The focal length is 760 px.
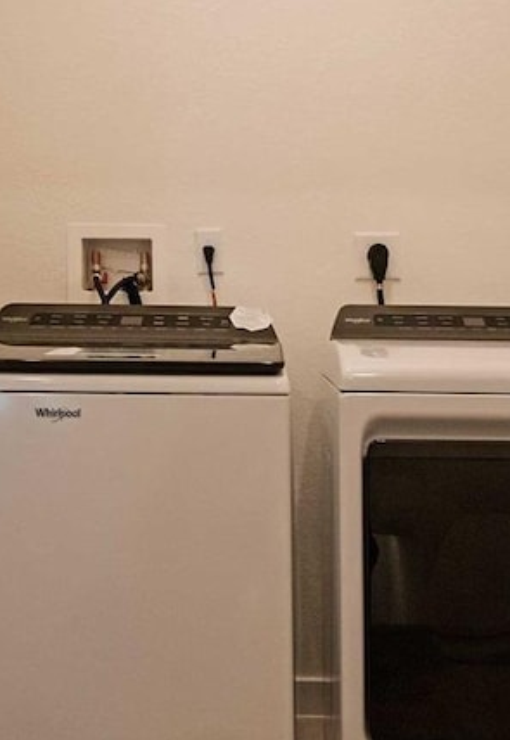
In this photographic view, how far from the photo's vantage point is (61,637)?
3.19ft

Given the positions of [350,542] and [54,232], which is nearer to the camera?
[350,542]

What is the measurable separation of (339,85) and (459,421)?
0.93m

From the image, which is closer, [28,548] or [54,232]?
[28,548]

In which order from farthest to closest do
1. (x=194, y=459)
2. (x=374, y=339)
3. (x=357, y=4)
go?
(x=357, y=4) → (x=374, y=339) → (x=194, y=459)

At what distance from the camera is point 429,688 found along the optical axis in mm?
953

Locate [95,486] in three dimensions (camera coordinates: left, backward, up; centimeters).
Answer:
(20, -96, -14)

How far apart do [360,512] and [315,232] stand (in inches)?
31.9

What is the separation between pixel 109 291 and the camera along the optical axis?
5.35 feet

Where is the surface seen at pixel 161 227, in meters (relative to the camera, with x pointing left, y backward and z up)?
(0.20, -1.62, 0.31)

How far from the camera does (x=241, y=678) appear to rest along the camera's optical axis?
0.97m

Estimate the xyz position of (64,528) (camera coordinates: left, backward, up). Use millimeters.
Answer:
(235, -965, -194)

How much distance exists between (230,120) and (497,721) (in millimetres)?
1221

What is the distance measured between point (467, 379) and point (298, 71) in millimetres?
939

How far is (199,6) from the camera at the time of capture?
1583 mm

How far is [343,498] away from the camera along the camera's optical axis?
37.6 inches

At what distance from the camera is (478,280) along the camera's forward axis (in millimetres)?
1612

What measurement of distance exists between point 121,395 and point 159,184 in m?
0.79

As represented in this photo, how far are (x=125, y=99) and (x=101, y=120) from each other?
0.07 m

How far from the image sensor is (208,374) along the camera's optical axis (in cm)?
96

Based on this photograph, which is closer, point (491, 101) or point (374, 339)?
point (374, 339)

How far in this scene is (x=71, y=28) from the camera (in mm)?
1611

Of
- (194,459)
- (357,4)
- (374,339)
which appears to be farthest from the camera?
(357,4)
